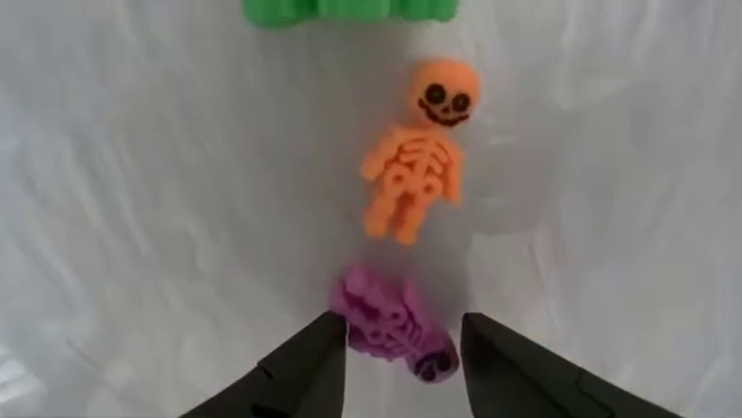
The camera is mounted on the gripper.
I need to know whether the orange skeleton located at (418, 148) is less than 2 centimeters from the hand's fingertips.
no
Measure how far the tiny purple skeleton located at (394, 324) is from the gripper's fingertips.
It measures 0.5 inches.
